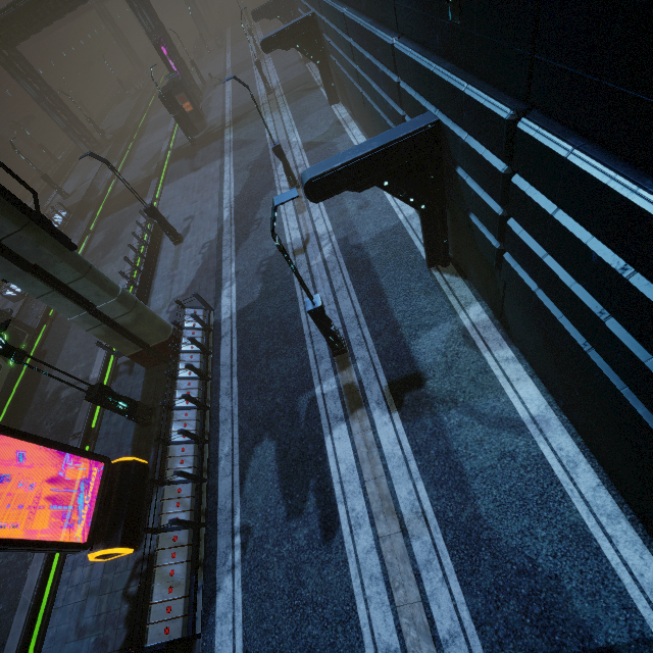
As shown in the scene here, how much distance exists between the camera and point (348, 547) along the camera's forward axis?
7742 mm

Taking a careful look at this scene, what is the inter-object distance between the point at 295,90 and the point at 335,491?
101ft

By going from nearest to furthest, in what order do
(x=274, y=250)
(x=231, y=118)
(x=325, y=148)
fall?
(x=274, y=250), (x=325, y=148), (x=231, y=118)

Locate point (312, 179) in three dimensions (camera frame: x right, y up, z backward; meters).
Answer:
(-0.35, 3.70, -8.20)

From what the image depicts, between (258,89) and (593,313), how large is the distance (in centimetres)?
3616

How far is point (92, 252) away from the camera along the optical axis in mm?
25531

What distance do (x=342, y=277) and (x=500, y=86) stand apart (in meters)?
7.95

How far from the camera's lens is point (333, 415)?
9.76m

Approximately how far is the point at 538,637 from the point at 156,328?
43.1 ft

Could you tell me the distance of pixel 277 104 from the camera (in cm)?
2706

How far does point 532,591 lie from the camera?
6.31 m

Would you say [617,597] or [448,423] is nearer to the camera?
[617,597]

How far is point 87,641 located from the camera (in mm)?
8539

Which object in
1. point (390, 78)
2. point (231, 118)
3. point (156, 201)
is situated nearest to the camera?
point (390, 78)

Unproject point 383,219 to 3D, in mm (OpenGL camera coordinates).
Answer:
(2442, 4597, -14078)

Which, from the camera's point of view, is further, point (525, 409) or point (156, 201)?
point (156, 201)

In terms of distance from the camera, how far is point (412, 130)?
7805 millimetres

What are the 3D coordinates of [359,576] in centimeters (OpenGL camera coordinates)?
(75, -564, -735)

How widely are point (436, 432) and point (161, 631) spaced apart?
8.00m

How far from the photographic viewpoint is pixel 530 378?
8.48 meters

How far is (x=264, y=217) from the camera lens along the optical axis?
17.5m

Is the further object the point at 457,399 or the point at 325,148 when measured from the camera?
the point at 325,148

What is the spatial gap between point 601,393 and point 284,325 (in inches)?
373
